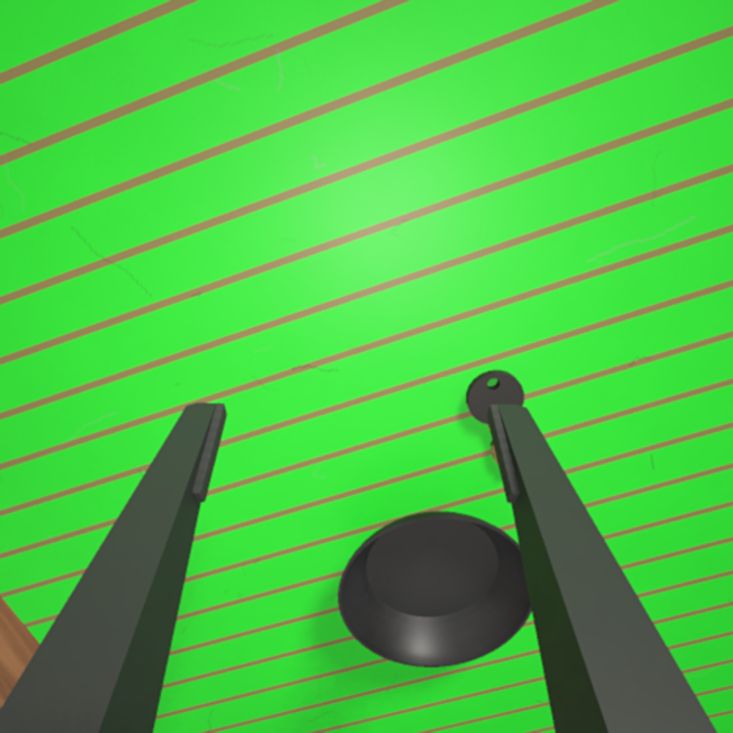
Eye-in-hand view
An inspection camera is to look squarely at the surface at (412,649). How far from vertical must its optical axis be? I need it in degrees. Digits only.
60
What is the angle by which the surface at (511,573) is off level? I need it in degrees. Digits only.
52
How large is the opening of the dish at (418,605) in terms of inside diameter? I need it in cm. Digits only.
6.7
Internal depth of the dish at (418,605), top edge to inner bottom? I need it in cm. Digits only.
1.4
